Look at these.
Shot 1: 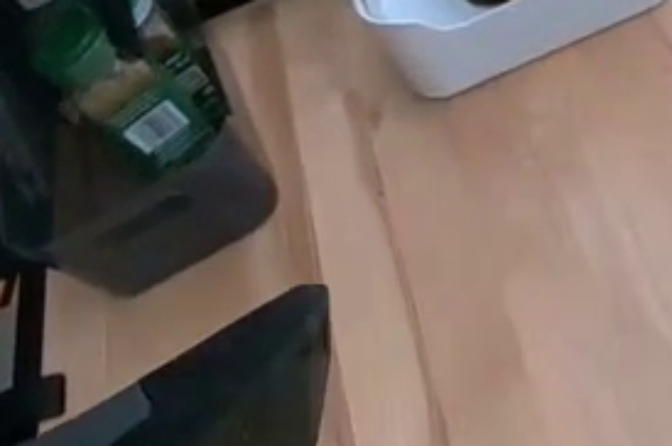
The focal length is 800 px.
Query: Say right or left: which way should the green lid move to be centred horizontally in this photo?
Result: right
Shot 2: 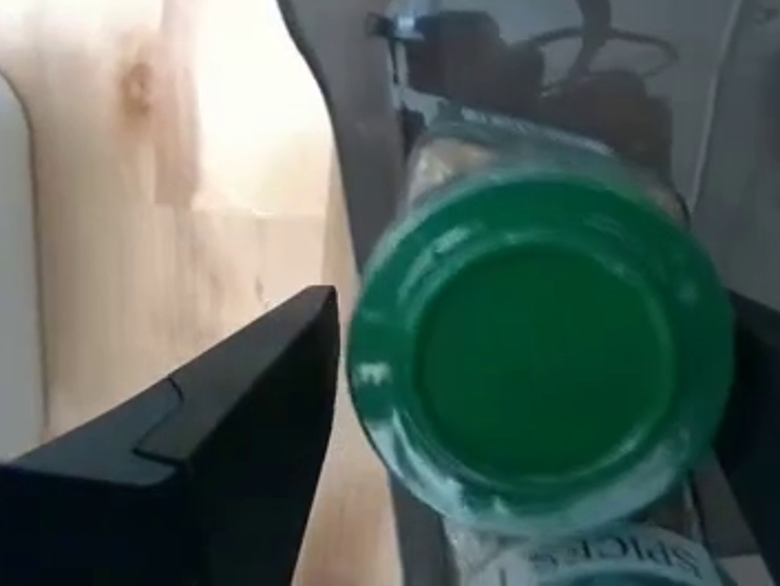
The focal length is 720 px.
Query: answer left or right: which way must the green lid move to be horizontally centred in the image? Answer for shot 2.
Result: left
